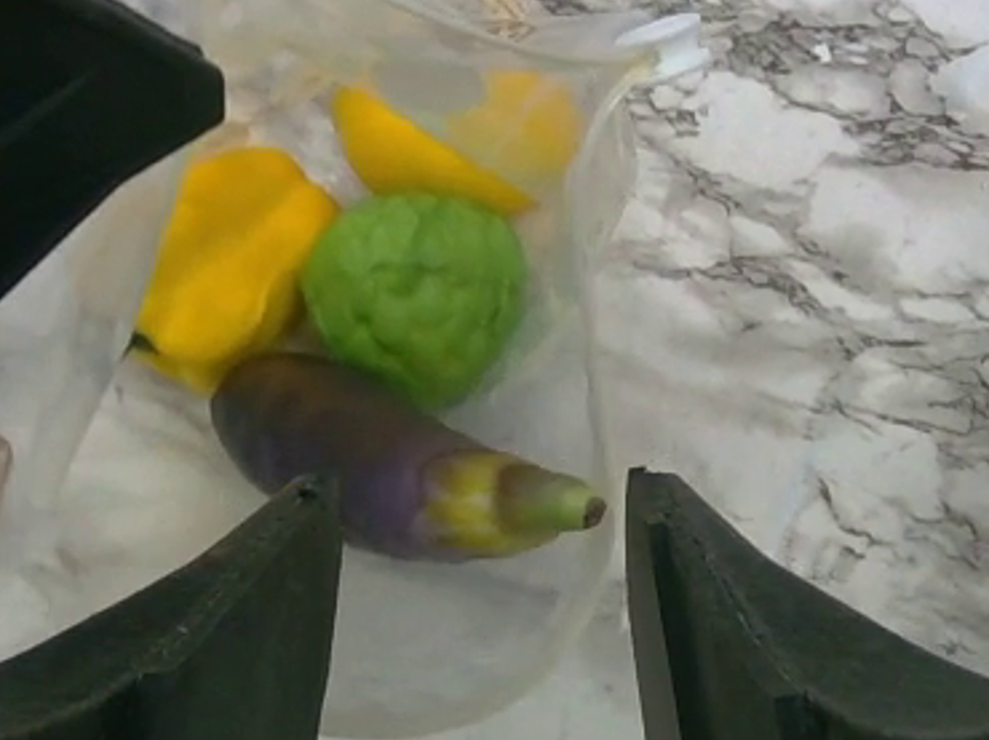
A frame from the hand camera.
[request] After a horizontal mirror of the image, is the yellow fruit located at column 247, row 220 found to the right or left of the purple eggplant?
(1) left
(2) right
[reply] 2
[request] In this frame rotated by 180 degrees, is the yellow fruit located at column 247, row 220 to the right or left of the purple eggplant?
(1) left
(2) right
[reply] 2
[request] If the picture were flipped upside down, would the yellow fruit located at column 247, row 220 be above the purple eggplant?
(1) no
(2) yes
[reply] 1
